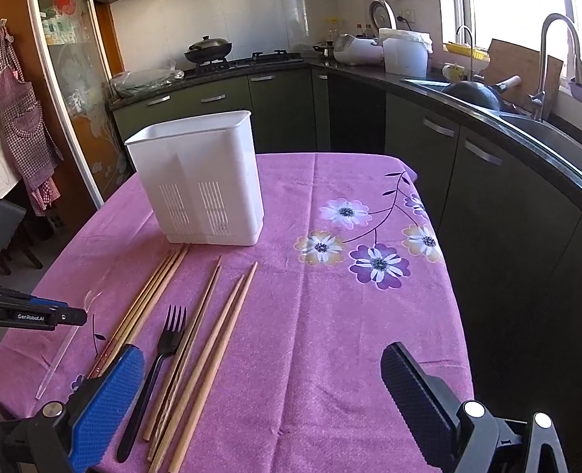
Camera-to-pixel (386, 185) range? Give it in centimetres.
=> About 46.6 cm
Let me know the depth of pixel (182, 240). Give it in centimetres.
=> About 37.7 cm
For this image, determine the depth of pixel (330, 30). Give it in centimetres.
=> About 188.9 cm
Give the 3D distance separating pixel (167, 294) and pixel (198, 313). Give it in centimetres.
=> About 5.6 cm
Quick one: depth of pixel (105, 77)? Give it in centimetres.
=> About 143.0 cm
